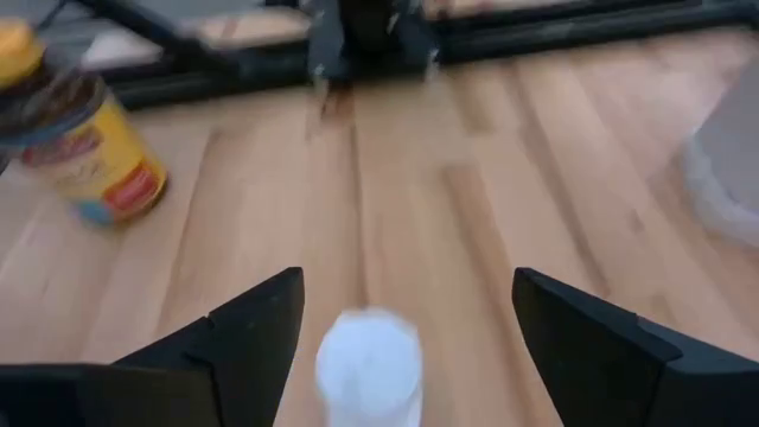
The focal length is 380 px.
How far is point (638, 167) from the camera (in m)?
0.284
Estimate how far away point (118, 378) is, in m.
0.040
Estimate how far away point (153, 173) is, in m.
0.303
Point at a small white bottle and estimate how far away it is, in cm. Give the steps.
Pixel: (370, 350)
Edges: (316, 367), (421, 367)
Size in pixels = 421 - 316 = 105 px
Real size: about 3.8 cm
Distance from the camera = focal length * real size / size in pixels = 380 * 3.8 / 105 = 13.8 cm
